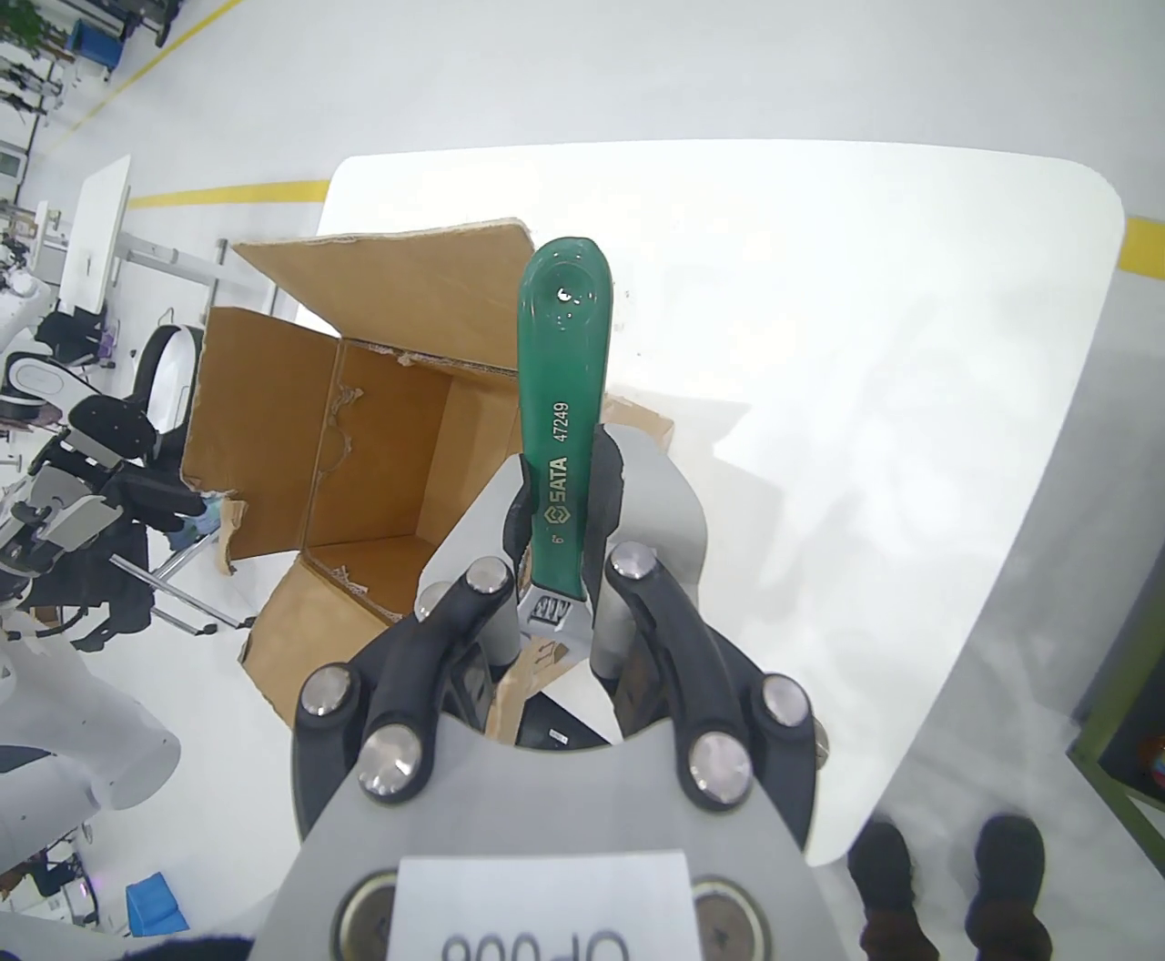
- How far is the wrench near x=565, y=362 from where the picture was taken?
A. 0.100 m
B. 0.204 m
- A.
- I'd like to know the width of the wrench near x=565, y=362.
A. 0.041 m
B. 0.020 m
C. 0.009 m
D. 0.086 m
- B.
